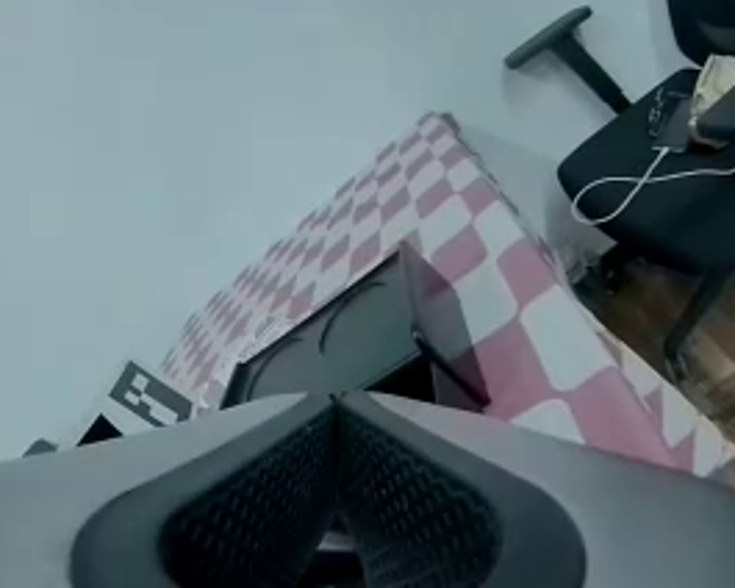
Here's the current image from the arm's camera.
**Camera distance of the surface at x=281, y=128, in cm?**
It's roughly 98.1 cm from the lens.

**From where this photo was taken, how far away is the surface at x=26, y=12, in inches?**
It's roughly 30.7 in from the lens.

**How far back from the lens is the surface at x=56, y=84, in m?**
The camera is 0.900 m from the surface at x=56, y=84.

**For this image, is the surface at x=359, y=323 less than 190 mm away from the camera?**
No.

